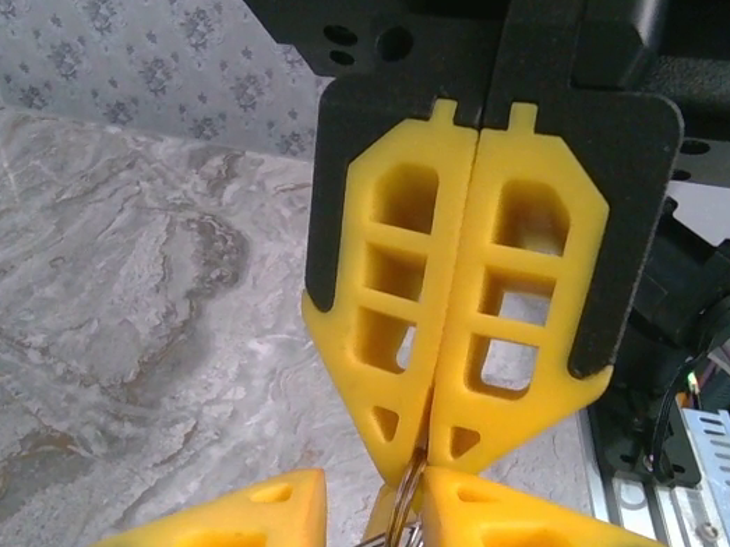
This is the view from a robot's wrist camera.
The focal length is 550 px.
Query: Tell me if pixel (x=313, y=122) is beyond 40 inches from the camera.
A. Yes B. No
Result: B. No
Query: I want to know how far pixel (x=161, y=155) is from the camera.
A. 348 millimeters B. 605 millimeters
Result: B. 605 millimeters
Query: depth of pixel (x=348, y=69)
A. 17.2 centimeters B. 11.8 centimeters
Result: B. 11.8 centimeters
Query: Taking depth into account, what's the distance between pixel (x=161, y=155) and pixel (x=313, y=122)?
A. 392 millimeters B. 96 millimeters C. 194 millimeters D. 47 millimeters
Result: C. 194 millimeters
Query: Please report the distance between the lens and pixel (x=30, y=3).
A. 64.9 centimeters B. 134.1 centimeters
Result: A. 64.9 centimeters
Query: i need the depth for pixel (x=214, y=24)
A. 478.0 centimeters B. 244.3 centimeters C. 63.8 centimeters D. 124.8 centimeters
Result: C. 63.8 centimeters
